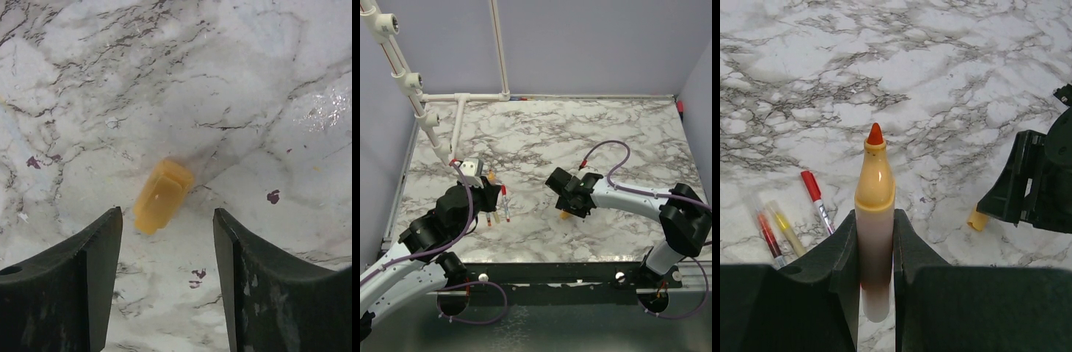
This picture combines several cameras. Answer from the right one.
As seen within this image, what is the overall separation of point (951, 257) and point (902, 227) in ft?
0.983

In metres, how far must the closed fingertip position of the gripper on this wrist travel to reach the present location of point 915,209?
0.256

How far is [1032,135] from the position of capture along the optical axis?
0.304m

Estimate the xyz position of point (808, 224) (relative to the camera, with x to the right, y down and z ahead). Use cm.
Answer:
(-10.8, 5.9, 35.2)

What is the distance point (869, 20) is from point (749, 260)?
43.4 cm

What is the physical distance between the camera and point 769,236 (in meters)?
0.328

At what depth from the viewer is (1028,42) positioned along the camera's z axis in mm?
619

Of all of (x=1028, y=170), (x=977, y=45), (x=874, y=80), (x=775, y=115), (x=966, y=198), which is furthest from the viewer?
(x=977, y=45)

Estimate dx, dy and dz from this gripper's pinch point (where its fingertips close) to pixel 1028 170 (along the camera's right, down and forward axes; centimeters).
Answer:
(15.1, -2.7, 16.1)

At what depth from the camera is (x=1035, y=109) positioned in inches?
21.57

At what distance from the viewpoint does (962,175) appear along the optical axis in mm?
444

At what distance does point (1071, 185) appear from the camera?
0.269 metres

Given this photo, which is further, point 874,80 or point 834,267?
point 874,80

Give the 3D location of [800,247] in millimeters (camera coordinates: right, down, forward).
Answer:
(-112, 84, 335)

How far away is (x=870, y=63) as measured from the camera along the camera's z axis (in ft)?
1.552

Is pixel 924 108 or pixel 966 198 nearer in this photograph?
pixel 966 198

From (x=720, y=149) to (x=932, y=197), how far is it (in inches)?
11.29

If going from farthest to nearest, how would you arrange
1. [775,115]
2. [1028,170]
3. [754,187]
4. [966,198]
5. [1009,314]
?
[966,198] > [775,115] > [754,187] > [1028,170] > [1009,314]

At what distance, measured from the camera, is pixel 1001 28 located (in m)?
0.609

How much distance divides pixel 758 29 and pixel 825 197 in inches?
11.29

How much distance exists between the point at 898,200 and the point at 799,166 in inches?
5.53

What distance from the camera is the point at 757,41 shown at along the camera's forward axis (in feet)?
1.399

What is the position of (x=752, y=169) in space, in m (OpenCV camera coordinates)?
(-0.181, -0.009, 0.356)

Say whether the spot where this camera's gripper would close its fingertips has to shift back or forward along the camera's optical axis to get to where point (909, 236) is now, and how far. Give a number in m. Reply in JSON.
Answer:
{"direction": "back", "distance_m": 0.045}

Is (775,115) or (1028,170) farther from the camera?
(775,115)

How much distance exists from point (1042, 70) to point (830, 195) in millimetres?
512

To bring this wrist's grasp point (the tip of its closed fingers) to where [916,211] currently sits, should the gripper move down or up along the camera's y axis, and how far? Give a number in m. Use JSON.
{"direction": "down", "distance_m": 0.029}
